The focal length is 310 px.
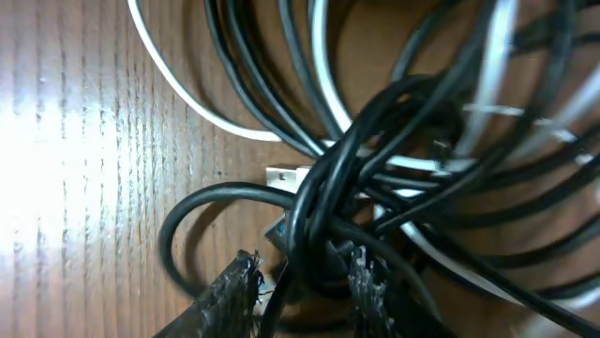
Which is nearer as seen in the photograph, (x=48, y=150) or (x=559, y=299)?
(x=48, y=150)

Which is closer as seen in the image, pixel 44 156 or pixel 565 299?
pixel 44 156

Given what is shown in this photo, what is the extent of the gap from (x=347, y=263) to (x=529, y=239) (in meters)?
0.085

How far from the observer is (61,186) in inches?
4.17

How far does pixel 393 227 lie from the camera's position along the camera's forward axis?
101mm

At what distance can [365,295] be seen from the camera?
0.239 ft

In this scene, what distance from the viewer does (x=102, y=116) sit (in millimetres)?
106

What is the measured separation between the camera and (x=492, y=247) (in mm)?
124

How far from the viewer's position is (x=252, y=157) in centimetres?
11.2

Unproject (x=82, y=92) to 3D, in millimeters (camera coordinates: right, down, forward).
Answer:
(-75, -26, 105)

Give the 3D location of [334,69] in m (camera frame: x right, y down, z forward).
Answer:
(0.014, -0.036, 0.113)

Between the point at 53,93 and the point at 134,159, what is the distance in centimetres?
3.5

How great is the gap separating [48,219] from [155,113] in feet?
0.174

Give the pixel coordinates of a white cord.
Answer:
[179, 89]

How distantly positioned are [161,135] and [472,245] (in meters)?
0.128

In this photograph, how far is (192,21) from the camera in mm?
107

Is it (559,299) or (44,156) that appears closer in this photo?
(44,156)

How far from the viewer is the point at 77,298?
0.109 m
